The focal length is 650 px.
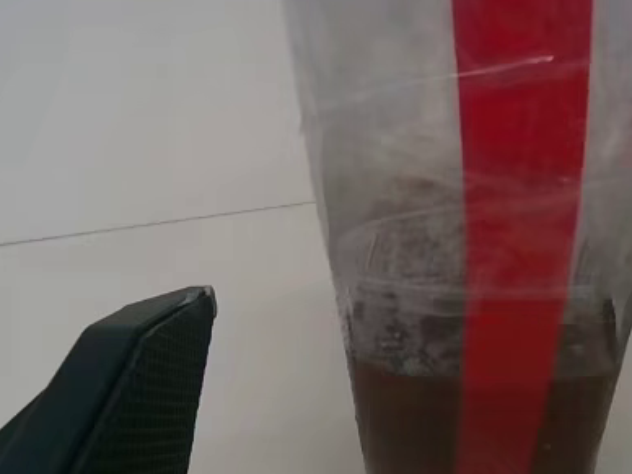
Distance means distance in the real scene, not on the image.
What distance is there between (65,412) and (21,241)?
20.8 cm

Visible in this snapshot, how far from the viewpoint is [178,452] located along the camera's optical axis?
85 millimetres

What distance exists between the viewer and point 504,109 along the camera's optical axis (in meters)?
0.07

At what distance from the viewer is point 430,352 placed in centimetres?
9.2

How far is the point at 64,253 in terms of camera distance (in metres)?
0.24

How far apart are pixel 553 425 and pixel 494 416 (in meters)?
0.01

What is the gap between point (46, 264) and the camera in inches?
9.46

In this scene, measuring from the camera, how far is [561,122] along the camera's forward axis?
0.238 feet

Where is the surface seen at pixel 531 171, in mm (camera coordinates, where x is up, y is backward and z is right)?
(8, -76, 26)

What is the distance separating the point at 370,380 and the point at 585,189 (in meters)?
0.04

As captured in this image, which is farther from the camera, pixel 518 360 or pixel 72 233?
pixel 72 233

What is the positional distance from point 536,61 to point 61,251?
0.21 m

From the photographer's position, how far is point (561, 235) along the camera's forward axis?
0.261 ft

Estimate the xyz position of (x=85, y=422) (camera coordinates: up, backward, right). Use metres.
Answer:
(-0.018, -0.064, -0.022)

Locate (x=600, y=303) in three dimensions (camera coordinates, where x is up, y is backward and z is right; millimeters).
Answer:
(-9, -87, 40)

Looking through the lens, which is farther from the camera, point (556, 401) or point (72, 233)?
point (72, 233)

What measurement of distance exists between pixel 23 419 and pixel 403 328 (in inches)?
1.93

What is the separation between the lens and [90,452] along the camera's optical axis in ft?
0.20

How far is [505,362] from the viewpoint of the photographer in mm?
90

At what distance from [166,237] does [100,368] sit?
0.17 m
